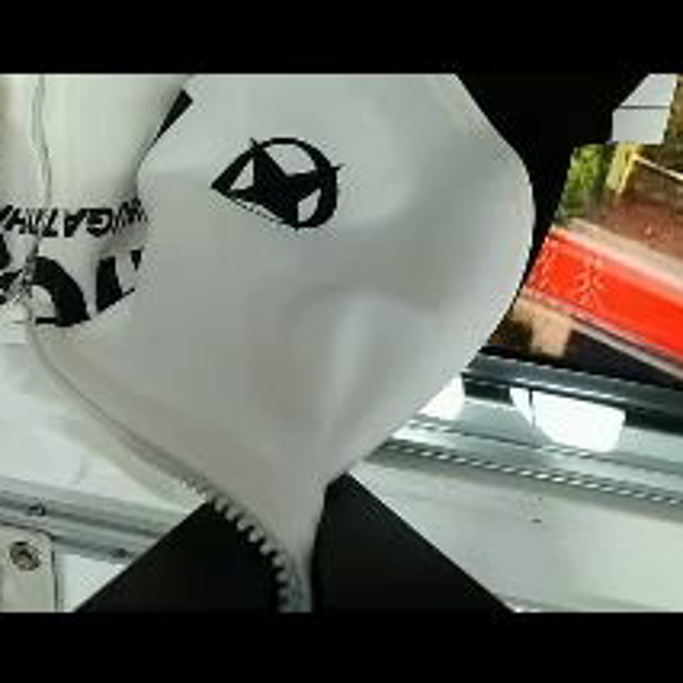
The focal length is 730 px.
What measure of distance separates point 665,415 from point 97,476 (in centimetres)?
30.0

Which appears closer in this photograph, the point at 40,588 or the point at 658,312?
the point at 658,312

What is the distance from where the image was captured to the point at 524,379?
0.35 metres

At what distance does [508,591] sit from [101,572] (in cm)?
24.7

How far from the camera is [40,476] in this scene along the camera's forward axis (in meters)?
0.42

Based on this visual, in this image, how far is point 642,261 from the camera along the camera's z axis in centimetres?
31.5

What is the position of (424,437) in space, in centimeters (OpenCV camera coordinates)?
(4.2, 4.9, 37.2)

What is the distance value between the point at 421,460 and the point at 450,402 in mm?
38

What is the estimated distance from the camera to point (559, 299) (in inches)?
12.92

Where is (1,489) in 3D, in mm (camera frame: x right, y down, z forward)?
(-207, 90, 431)

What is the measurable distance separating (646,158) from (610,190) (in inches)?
0.64

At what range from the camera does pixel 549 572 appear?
0.40 meters

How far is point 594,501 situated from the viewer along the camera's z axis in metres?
0.37

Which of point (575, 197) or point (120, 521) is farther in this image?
point (120, 521)

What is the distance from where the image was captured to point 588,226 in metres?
0.31

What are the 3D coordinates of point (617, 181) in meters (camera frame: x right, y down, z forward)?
(0.107, -0.062, 0.301)

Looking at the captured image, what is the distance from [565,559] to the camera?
0.39 m

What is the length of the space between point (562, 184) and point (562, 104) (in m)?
0.03

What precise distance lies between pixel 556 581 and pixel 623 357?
13.9cm

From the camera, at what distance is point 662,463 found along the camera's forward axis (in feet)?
1.18
